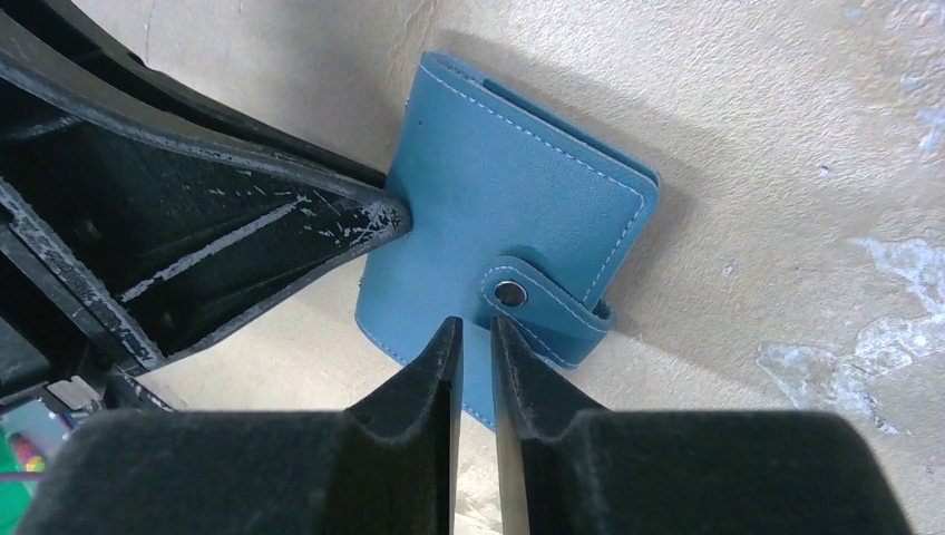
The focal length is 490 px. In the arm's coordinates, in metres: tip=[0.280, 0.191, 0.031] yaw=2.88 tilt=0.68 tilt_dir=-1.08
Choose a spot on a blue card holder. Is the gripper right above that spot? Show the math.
Blue card holder: pixel (529, 197)
Spot straight below the gripper: (484, 318)
Gap right in the image ~ 0.014 m
Gap up in the image ~ 0.041 m
Image right, in the arm's axes = (cos(yaw), sin(yaw)) = (cos(2.88), sin(2.88)) = (-0.966, 0.259)
Image up, in the arm's axes = (-sin(yaw), cos(yaw)) = (-0.259, -0.966)
Move = gap right * image right + gap up * image up = 0.014 * (-0.966, 0.259) + 0.041 * (-0.259, -0.966) = (-0.024, -0.036) m
Goal = tip + move = (0.280, 0.191) + (-0.024, -0.036) = (0.256, 0.155) m
Distance to move = sqrt((-0.024)**2 + (-0.036)**2) = 0.043 m
Lined up (within 0.02 m)? 0.043 >= 0.02, so no
